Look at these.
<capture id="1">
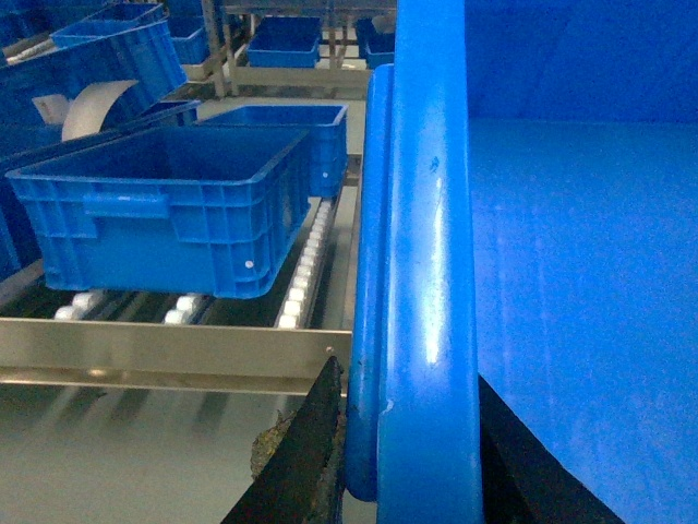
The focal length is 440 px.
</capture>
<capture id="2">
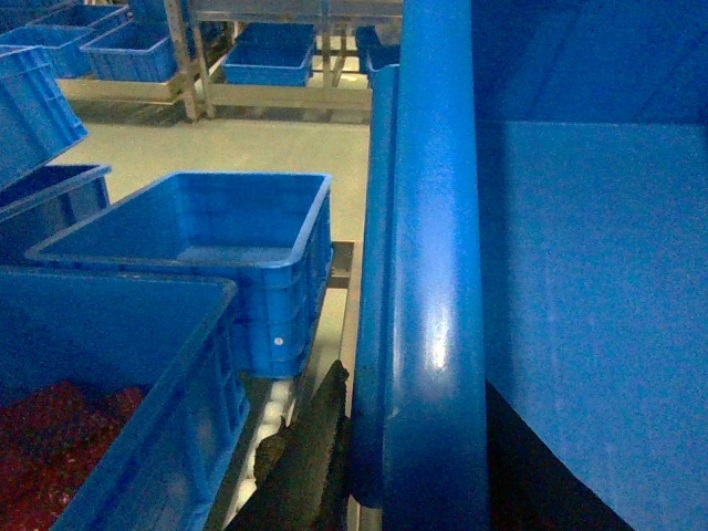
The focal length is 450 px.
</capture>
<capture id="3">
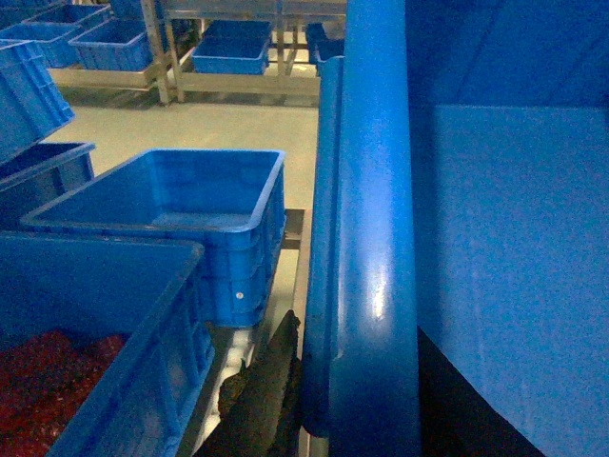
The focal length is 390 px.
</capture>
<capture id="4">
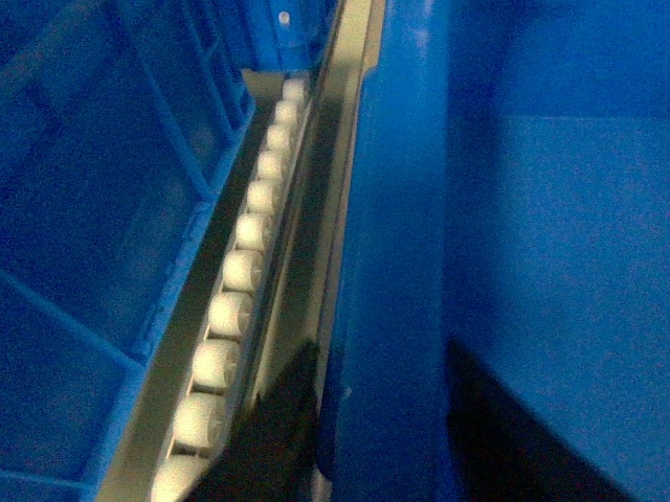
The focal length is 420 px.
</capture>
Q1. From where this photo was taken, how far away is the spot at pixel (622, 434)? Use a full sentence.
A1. From the lens, the spot at pixel (622, 434) is about 204mm away.

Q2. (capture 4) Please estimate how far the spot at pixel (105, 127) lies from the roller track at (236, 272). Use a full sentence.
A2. The real-world distance between the spot at pixel (105, 127) and the roller track at (236, 272) is approximately 131mm.

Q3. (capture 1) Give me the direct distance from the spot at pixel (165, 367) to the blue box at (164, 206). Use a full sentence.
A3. Measured point to point, the spot at pixel (165, 367) and the blue box at (164, 206) are 201mm apart.

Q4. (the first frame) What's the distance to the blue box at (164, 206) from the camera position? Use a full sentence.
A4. Along the camera's viewing axis, the blue box at (164, 206) is 532mm out.

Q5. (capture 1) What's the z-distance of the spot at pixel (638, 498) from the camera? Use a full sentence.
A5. The z-distance from the camera to the spot at pixel (638, 498) is 197mm.

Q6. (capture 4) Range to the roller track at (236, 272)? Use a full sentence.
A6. The depth of the roller track at (236, 272) is 313mm.

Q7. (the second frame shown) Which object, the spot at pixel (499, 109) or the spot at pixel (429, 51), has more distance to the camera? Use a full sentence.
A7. Between the spot at pixel (499, 109) and the spot at pixel (429, 51), the one lying at greater depth is the spot at pixel (499, 109).

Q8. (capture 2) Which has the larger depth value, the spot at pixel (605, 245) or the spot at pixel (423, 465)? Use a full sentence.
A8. As for the spot at pixel (605, 245) and the spot at pixel (423, 465), the farther away is the spot at pixel (605, 245).

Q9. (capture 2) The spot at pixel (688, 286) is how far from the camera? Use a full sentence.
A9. The spot at pixel (688, 286) sits 242mm from the camera.

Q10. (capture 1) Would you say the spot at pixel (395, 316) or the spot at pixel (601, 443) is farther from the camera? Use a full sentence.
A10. Comparing the spot at pixel (395, 316) with the spot at pixel (601, 443), the object at greater depth is the spot at pixel (601, 443).

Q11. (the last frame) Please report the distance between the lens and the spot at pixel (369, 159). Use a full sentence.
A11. Seen from the camera, the spot at pixel (369, 159) lies at a depth of 89mm.

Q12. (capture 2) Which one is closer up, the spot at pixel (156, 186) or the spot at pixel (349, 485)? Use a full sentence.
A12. Comparing the spot at pixel (156, 186) with the spot at pixel (349, 485), the nearer to the camera is the spot at pixel (349, 485).

